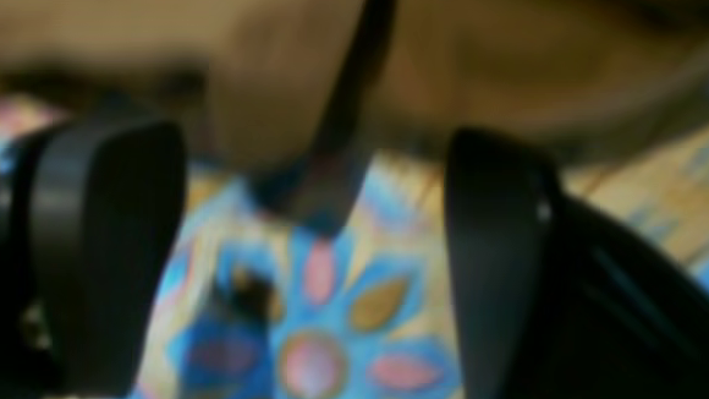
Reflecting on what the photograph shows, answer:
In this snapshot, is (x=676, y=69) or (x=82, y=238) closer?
(x=82, y=238)

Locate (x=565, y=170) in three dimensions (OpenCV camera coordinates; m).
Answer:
(0.053, -0.007, 0.177)

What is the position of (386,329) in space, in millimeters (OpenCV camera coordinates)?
(7, 30, 157)

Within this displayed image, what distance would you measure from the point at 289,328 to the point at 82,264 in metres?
0.082

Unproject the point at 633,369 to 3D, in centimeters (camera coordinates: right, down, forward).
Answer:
(2.9, 1.8, 7.5)

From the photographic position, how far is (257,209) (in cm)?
16.6

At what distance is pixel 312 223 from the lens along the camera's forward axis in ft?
0.546

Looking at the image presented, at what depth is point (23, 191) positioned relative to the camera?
79mm

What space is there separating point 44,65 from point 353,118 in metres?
0.079

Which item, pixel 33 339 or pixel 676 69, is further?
pixel 676 69

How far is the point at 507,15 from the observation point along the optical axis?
19.0 centimetres

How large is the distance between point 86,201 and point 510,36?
5.55 inches

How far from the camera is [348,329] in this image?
156mm

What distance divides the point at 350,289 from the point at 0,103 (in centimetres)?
9.6

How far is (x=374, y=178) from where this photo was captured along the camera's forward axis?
0.172 metres

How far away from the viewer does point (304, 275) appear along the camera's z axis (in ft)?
0.527

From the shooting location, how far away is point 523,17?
191 millimetres

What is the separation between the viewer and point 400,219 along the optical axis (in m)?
0.168

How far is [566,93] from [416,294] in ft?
0.227

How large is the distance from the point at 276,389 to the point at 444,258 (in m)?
0.050
